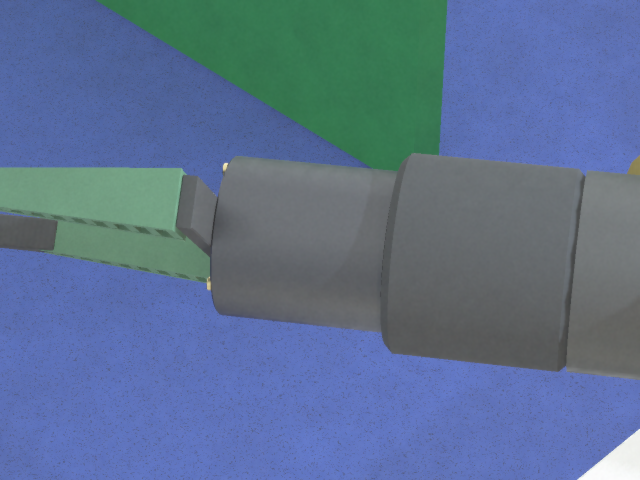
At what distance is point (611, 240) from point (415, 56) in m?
1.397

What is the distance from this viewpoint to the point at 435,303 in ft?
2.243

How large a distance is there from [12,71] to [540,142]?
2.092 feet

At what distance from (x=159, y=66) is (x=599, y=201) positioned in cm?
171.6

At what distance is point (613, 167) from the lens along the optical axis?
7.264ft

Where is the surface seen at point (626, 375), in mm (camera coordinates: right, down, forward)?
(109, 48, 699)

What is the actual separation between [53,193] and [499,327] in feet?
0.533

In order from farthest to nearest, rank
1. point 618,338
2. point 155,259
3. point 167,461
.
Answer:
point 167,461 → point 155,259 → point 618,338

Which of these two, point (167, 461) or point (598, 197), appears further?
point (167, 461)

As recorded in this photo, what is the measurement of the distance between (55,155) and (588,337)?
1.602 m

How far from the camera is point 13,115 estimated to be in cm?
228.5

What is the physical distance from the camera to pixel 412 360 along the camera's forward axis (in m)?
1.971

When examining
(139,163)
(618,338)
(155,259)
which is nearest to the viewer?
(618,338)

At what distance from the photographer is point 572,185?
2.258ft

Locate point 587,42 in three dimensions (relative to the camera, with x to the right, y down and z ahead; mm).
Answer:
(328, -243, 2405)

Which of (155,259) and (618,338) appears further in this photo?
(155,259)

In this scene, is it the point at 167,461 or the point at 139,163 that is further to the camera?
the point at 139,163

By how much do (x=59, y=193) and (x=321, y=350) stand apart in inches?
51.53

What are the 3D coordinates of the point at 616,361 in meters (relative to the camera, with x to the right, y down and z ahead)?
(0.104, 0.043, 0.687)

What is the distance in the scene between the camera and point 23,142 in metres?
2.245

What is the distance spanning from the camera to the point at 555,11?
2457 mm

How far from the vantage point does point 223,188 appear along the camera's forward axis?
705 millimetres

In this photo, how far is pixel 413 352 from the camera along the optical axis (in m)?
0.706
